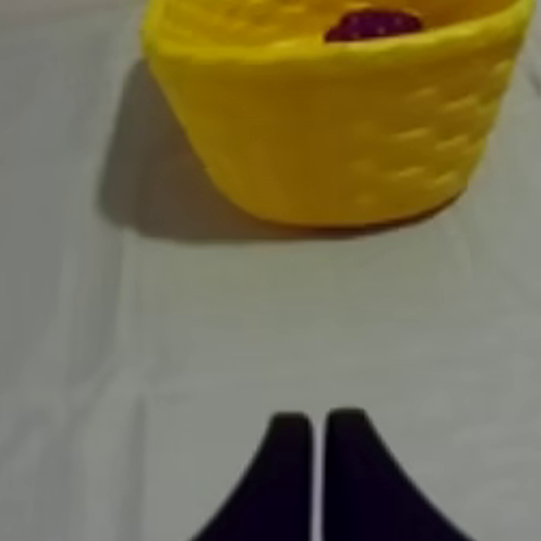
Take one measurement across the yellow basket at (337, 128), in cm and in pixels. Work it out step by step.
Physical span: about 17.0 cm
Edges: (147, 56), (514, 56)
Span in pixels = 514 - 147 = 367 px
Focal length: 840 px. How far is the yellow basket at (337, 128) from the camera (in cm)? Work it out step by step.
Depth = focal length * physical span / span in pixels = 840 * 17.0 / 367 = 38.9 cm
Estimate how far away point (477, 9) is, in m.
0.461
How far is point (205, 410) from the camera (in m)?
0.357
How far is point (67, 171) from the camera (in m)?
0.499
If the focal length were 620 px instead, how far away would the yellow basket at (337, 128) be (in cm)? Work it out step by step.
Depth = focal length * physical span / span in pixels = 620 * 17.0 / 367 = 28.7 cm
